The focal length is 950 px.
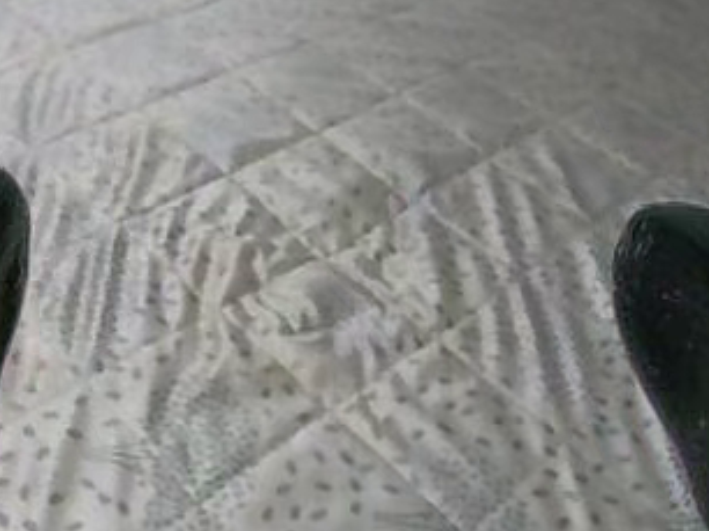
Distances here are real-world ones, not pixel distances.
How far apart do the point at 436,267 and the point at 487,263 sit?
0.128ft

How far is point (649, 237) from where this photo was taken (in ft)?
0.326

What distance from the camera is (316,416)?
1.728 feet

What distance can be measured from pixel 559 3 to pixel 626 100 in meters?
0.168

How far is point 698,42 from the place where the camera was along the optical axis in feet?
3.144

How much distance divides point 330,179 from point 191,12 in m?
0.230

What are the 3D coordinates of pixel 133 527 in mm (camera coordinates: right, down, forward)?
(-107, 125, 456)

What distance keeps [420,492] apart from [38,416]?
0.203 m

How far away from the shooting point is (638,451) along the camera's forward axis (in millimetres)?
562

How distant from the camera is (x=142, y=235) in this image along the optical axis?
0.592 m

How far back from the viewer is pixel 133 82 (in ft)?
2.298

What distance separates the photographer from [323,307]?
58.5 cm

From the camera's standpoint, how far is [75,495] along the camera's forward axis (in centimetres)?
45.9

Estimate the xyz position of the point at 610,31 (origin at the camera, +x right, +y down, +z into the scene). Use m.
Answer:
(0.251, -0.233, 0.932)

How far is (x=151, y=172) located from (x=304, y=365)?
0.604 ft

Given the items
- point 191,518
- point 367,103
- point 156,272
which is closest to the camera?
point 191,518

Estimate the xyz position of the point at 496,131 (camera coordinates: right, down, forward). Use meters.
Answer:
(0.113, -0.110, 0.764)

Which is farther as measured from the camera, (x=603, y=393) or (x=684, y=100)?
(x=684, y=100)

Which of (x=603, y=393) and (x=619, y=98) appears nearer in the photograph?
(x=603, y=393)

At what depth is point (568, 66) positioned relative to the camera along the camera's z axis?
34.02 inches

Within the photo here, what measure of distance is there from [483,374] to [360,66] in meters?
0.322

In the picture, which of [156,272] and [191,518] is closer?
[191,518]

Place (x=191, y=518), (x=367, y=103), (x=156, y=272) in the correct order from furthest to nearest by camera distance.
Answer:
1. (x=367, y=103)
2. (x=156, y=272)
3. (x=191, y=518)
